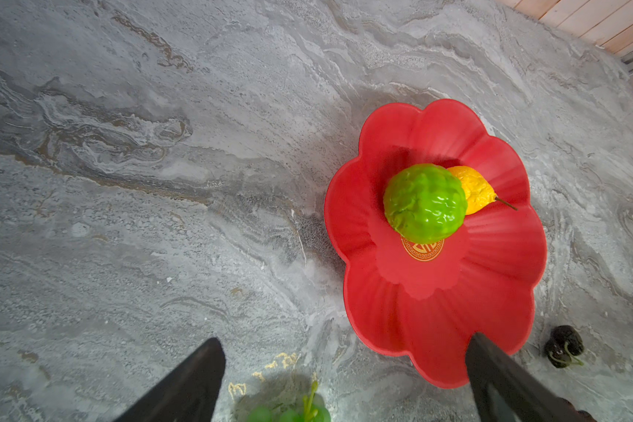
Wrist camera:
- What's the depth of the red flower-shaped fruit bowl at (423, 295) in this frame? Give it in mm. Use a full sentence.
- The z-distance from the camera to the red flower-shaped fruit bowl at (423, 295) is 272 mm.
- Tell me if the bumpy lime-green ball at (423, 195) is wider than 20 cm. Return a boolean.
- False
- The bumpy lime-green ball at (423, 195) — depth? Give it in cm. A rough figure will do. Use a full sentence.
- The z-distance from the camera to the bumpy lime-green ball at (423, 195) is 21 cm.
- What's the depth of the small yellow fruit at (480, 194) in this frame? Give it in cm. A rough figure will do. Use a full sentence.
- From the viewpoint of this photo, the small yellow fruit at (480, 194) is 25 cm away.
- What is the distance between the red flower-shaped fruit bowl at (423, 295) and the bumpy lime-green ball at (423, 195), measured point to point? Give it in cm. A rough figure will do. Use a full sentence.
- The estimated distance from the bumpy lime-green ball at (423, 195) to the red flower-shaped fruit bowl at (423, 295) is 12 cm.
